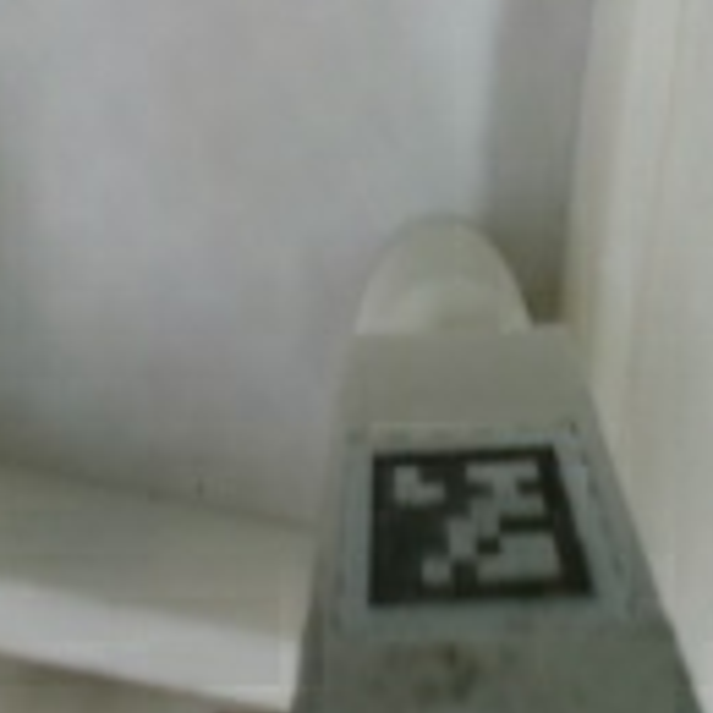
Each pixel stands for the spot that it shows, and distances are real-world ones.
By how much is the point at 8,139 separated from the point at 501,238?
0.082 metres

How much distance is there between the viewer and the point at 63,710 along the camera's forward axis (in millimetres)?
134

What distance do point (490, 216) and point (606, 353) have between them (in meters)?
0.029

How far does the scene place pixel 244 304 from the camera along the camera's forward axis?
0.148 metres

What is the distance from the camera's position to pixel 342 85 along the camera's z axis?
144 millimetres

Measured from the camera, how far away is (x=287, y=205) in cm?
14.6

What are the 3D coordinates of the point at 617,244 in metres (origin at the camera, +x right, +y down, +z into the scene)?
(0.038, -0.009, 0.122)

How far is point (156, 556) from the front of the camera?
0.460 feet

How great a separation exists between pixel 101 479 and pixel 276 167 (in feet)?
0.139

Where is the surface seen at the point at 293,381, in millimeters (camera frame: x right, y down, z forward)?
(-11, 2, 149)

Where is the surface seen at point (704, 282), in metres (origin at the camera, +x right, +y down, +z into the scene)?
(0.051, -0.006, 0.123)

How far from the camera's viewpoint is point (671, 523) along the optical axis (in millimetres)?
129

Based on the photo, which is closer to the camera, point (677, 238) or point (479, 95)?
point (677, 238)

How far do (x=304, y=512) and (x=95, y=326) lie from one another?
0.039 metres

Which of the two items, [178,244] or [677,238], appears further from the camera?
[178,244]

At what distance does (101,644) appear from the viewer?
0.129 metres

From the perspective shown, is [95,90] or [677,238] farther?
[95,90]

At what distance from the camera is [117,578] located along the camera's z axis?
0.134m

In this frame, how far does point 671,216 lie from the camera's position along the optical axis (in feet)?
0.399

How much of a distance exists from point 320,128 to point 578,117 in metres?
0.044

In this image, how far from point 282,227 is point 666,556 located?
0.069 meters
